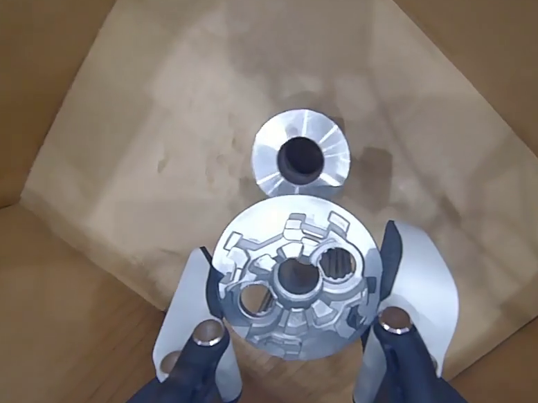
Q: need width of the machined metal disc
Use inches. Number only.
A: 2.1
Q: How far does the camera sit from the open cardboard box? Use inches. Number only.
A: 5.0
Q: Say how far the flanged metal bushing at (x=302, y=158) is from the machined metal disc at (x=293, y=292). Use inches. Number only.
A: 2.3
